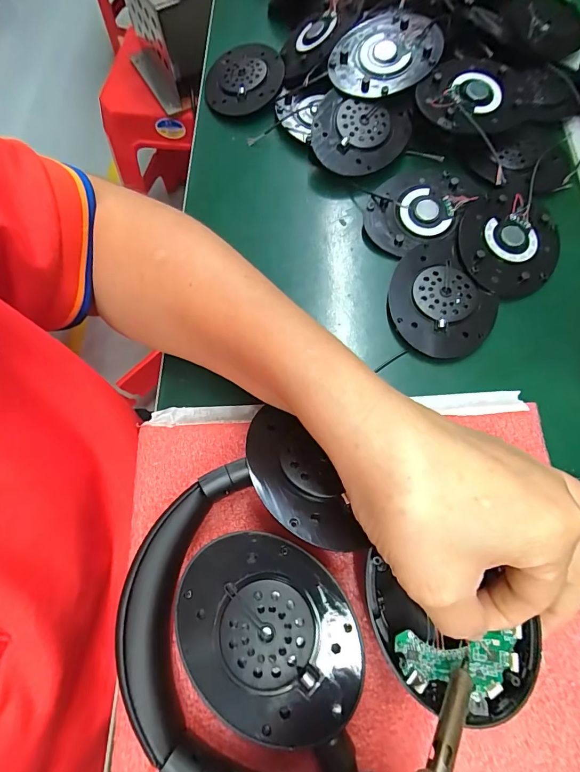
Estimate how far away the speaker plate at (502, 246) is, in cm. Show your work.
Opposite edges: (510, 191), (509, 301)
True span: about 7.5 cm
Span in the image = sqrt((510 - 509)^2 + (301 - 191)^2) = 110 px
Focal length: about 390 px
Depth = focal length * true span / span in the image = 390 * 7.5 / 110 = 26.6 cm
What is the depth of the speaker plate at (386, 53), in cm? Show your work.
Opposite edges: (331, 82), (439, 28)
True span: about 9.1 cm
Span in the image = sqrt((439 - 331)^2 + (82 - 28)^2) = 121 px
Depth = focal length * true span / span in the image = 390 * 9.1 / 121 = 29.3 cm
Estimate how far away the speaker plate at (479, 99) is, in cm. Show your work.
Opposite edges: (415, 96), (523, 96)
True span: about 7.9 cm
Span in the image = 523 - 415 = 108 px
Depth = focal length * true span / span in the image = 390 * 7.9 / 108 = 28.5 cm
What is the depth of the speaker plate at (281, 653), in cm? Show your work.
Opposite edges: (269, 533), (269, 745)
True span: about 9.5 cm
Span in the image = 745 - 533 = 212 px
Depth = focal length * true span / span in the image = 390 * 9.5 / 212 = 17.5 cm
